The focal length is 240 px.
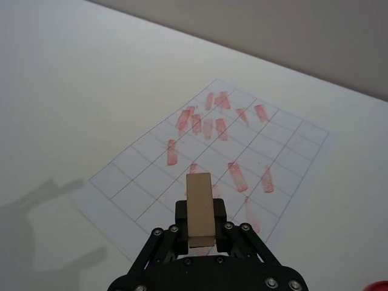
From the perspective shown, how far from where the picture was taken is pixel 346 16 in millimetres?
340

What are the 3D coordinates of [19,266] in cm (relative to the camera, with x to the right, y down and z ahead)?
(-16.8, 11.7, 22.9)

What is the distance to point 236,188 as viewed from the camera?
277mm

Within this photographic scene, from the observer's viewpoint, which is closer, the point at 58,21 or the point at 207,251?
the point at 207,251

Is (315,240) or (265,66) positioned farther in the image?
(265,66)

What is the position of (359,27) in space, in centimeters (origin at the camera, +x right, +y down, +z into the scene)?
(23.8, -17.1, 34.0)

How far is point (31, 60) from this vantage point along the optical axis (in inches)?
16.98

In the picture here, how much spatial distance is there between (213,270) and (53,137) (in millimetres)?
304

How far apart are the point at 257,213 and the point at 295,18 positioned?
1.030 feet

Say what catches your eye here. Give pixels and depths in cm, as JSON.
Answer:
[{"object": "stamp", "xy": [200, 209], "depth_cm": 15.8}]

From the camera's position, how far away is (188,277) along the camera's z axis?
10.7 cm

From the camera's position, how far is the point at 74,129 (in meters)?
0.34

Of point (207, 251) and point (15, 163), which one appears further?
point (15, 163)

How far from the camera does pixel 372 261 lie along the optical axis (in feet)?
0.76

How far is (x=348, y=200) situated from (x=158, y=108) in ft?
0.89

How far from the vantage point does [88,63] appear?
423mm

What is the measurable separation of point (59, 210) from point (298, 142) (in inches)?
11.98

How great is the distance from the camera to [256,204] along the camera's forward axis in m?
0.27
